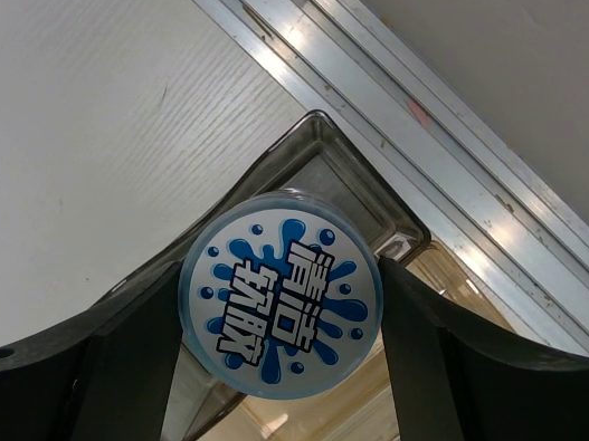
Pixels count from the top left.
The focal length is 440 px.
Depth reading at point 416,175 in m? 0.285 m.
Point 397,350 is it farther from camera than point 431,75? Yes or no? No.
Quick one: depth of point 344,290 in m? 0.134 m.
